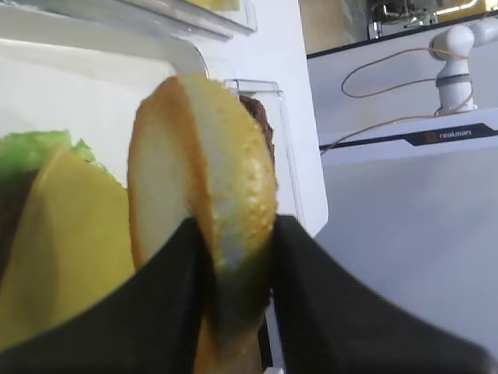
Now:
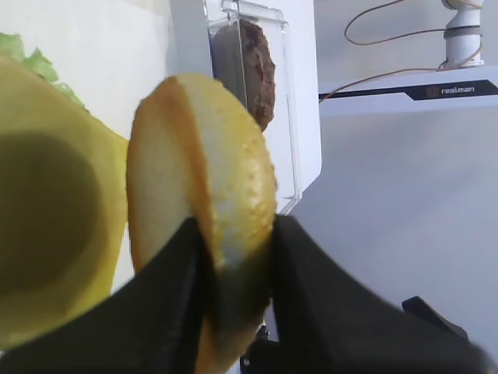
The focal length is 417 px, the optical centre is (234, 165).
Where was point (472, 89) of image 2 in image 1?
[469, 132]
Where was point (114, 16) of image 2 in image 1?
[134, 102]
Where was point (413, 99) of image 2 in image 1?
[413, 145]
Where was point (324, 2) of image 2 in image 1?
[319, 60]
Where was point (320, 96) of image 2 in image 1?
[322, 147]
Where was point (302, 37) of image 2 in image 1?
[299, 98]
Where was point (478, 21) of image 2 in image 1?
[467, 70]
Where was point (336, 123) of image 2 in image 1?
[342, 172]
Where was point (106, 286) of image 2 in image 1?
hidden
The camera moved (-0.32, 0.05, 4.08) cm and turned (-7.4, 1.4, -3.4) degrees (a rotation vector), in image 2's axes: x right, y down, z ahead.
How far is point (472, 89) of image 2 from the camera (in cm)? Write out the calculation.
In image 1: (469, 132)
Lens distortion: small
Corrected for the turn = (469, 132) rotated by (7.4, -1.4, 3.4) degrees = (463, 92)
Parallax in x = 463 - 472 = -9 px, too small to triangulate
Depth ~ 103.3 cm
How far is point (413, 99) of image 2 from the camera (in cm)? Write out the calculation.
In image 1: (413, 145)
Lens distortion: small
Corrected for the turn = (413, 145) rotated by (7.4, -1.4, 3.4) degrees = (406, 101)
Parallax in x = 406 - 413 = -7 px, too small to triangulate
Depth ~ 109.5 cm
